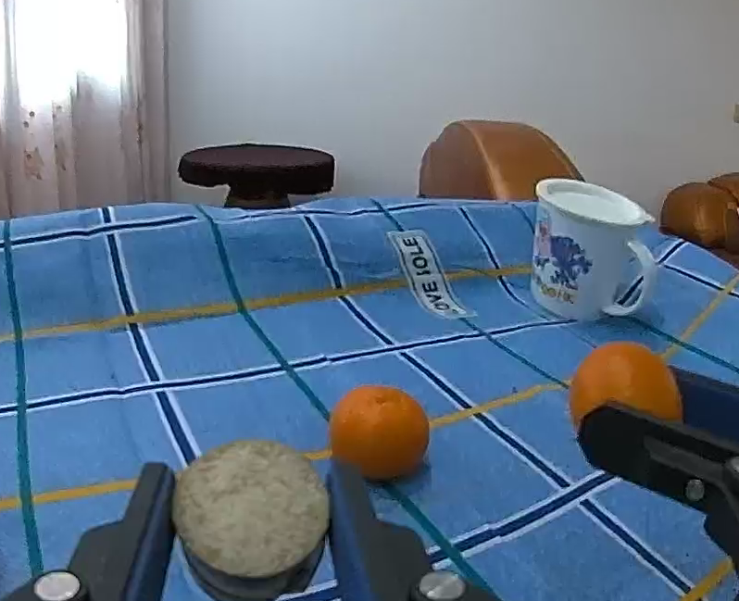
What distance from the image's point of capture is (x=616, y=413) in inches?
5.27

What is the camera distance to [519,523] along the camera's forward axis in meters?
0.23

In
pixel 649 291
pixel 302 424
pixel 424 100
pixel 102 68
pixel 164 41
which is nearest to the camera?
pixel 302 424

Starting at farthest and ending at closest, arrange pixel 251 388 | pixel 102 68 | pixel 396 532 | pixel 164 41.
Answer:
pixel 164 41, pixel 102 68, pixel 251 388, pixel 396 532

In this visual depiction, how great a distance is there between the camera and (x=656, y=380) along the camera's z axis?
0.482 ft

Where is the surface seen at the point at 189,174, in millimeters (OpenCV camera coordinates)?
(-657, -479, 2002)

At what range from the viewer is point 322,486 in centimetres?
11.4

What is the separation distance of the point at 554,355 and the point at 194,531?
0.33 m

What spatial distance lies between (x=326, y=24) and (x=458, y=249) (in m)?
2.19

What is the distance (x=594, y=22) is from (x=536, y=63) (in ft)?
1.28

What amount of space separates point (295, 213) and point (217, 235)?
70 mm

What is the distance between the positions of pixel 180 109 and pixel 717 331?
8.115 feet

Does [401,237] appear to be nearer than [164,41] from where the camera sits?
Yes

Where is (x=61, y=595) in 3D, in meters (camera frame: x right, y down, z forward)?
(-0.043, 0.043, 0.065)

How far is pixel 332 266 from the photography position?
43.1cm

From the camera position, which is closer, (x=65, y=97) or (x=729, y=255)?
(x=65, y=97)

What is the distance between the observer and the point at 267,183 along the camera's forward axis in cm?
205.1

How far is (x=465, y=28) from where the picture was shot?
2.31 metres

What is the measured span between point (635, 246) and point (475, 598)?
407 millimetres

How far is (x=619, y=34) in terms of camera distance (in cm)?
231.0

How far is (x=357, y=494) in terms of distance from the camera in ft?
0.34

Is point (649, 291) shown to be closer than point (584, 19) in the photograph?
Yes

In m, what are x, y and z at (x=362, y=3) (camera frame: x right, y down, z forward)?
(0.026, -1.317, 2.279)
